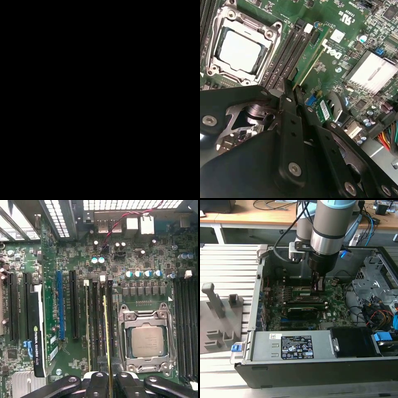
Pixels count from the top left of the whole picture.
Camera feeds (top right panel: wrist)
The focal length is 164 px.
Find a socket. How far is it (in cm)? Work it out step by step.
Location: (241, 51)
Endpoints: (232, 80), (250, 17)
Apparent span = √((250 - 232)² + (80 - 17)²) = 66 px
Real span ≈ 8.3 cm
Depth = focal length × real span / apparent span = 164 × 8.3 / 66 = 20.6 cm
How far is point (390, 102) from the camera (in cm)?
23.2
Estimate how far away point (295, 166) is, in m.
0.066
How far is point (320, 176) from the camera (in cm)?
7.6
